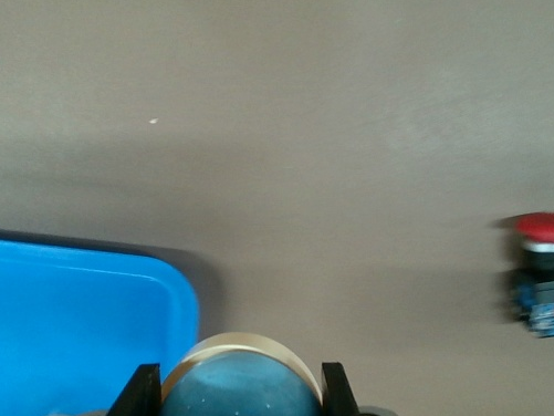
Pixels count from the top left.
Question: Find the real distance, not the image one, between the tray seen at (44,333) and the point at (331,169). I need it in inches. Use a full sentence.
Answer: The direct distance between the tray seen at (44,333) and the point at (331,169) works out to 9.6in.

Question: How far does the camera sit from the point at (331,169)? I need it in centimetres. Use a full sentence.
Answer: The point at (331,169) sits 29.6cm from the camera.

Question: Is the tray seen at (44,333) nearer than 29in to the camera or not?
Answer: yes

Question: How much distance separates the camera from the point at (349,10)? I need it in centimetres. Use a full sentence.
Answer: The point at (349,10) sits 28.2cm from the camera.

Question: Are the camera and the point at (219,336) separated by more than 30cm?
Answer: no

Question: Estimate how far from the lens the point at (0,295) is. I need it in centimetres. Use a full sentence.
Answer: The point at (0,295) has a depth from the camera of 30.8cm.

